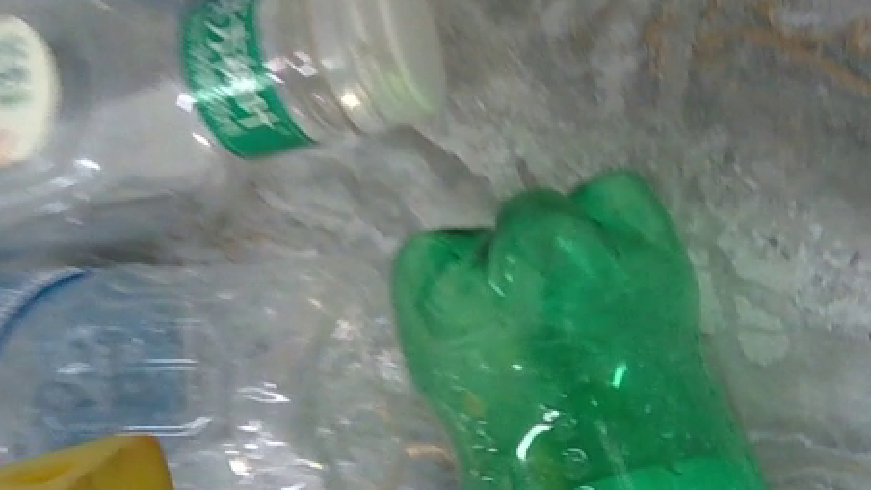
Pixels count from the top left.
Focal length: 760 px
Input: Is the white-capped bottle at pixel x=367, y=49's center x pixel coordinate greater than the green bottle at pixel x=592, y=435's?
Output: No
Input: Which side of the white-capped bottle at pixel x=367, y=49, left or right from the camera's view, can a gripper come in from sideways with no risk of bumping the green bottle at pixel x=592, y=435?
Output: Left
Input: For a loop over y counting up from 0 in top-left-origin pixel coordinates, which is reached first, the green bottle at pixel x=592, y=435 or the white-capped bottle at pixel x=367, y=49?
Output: The white-capped bottle
